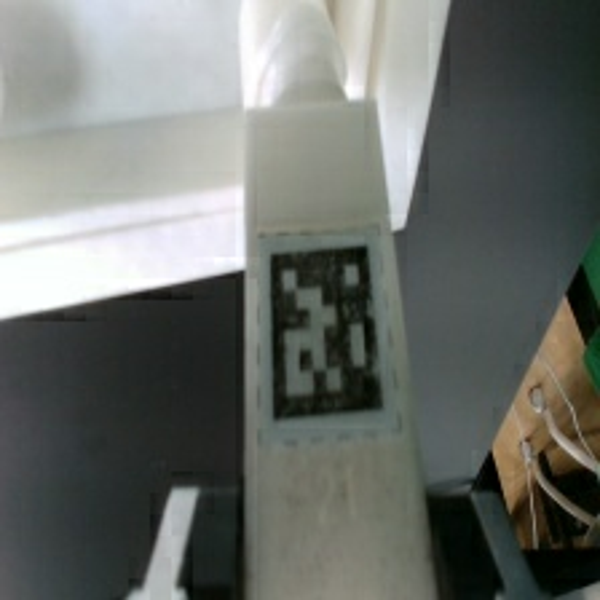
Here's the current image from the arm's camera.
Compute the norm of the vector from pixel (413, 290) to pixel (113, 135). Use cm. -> Roughly 17.0 cm.
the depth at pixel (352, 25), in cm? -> Roughly 14.8 cm.
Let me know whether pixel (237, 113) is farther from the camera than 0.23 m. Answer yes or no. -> No.
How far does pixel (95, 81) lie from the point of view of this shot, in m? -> Roughly 0.159 m.
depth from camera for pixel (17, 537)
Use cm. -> Roughly 30.5 cm.
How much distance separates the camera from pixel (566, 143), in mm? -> Roughly 222 mm.
